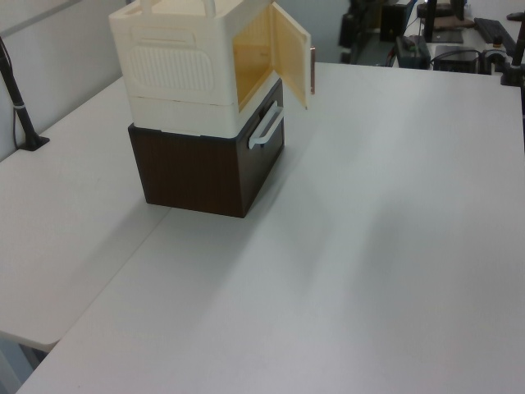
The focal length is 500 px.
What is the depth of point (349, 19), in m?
0.912
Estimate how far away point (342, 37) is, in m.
0.942
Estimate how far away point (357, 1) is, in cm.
91.4
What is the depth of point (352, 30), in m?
0.922
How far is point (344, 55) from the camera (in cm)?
98.1
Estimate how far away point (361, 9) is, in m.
0.928
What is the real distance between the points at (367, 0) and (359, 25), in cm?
5.1
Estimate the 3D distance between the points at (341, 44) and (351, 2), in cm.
7.7
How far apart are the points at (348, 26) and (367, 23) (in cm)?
11.4
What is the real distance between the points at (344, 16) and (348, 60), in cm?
9.7
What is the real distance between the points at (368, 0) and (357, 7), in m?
0.024
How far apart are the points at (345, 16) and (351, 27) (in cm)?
2.2
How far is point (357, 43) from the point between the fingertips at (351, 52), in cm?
3.7
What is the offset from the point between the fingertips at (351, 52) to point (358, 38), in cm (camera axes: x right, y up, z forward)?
1.6, 3.2, 1.5
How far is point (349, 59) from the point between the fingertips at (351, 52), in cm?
4.5
